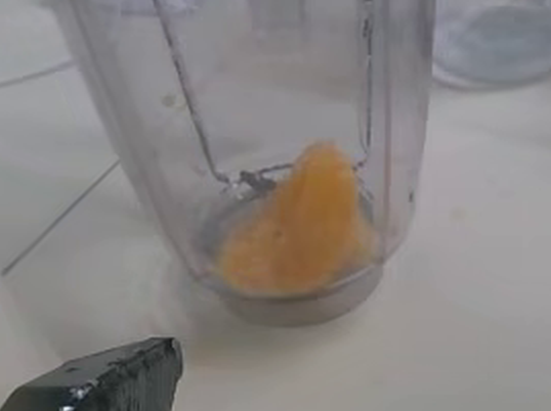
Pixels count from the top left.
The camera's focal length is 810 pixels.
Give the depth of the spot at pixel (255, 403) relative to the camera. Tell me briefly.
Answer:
Relative to the camera, the spot at pixel (255, 403) sits at a depth of 287 mm.
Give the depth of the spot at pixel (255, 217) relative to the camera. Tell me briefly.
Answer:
Relative to the camera, the spot at pixel (255, 217) sits at a depth of 267 mm.
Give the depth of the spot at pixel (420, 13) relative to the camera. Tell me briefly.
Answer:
Relative to the camera, the spot at pixel (420, 13) sits at a depth of 261 mm.
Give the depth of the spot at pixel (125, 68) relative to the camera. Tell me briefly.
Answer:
Relative to the camera, the spot at pixel (125, 68) sits at a depth of 237 mm.
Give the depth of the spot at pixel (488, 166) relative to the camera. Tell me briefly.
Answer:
Relative to the camera, the spot at pixel (488, 166) sits at a depth of 380 mm.
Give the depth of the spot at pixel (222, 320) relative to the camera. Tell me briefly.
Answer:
Relative to the camera, the spot at pixel (222, 320) sits at a depth of 323 mm.
